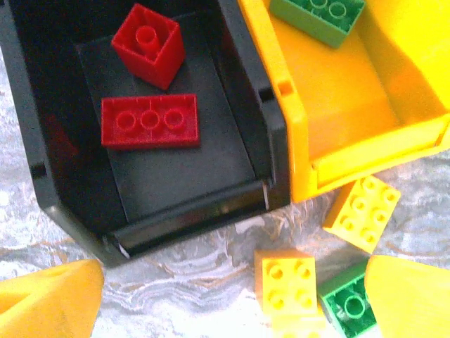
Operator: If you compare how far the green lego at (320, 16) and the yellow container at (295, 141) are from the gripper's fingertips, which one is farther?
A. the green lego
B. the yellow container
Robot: A
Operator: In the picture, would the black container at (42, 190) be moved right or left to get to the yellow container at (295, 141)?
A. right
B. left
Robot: A
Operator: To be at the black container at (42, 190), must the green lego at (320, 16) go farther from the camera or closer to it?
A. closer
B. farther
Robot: A
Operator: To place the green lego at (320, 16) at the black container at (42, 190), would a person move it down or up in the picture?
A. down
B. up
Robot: A
